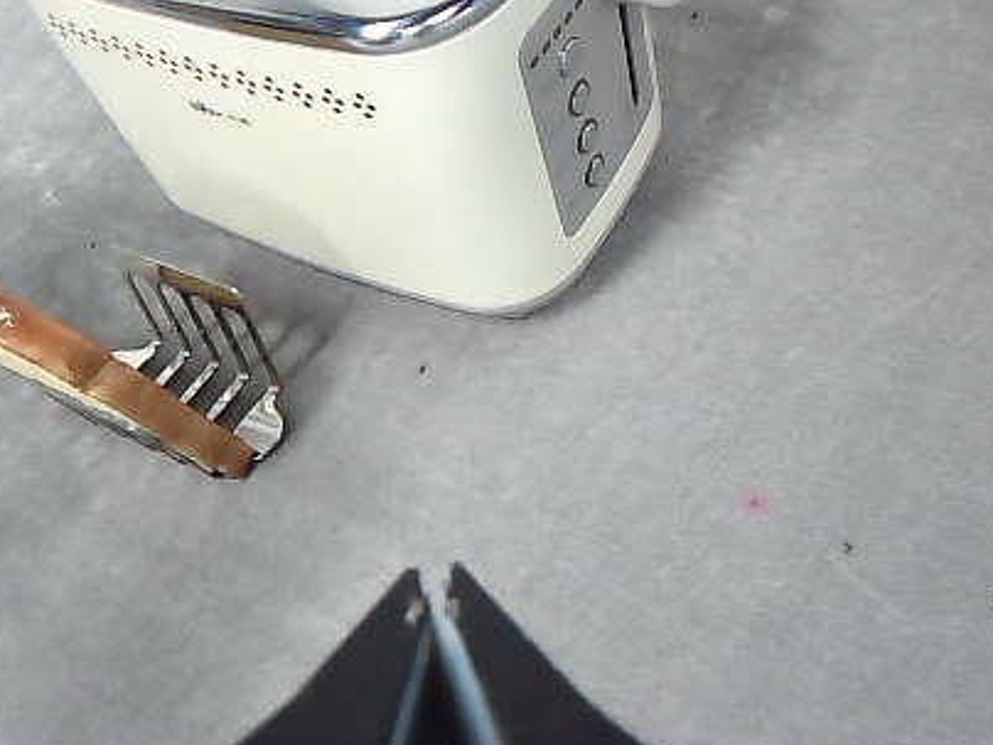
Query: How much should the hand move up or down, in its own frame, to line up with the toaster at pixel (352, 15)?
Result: 5.3cm up
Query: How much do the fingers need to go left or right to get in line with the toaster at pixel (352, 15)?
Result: 2.7cm left
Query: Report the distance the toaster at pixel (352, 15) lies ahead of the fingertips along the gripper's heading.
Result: Around 27.5cm
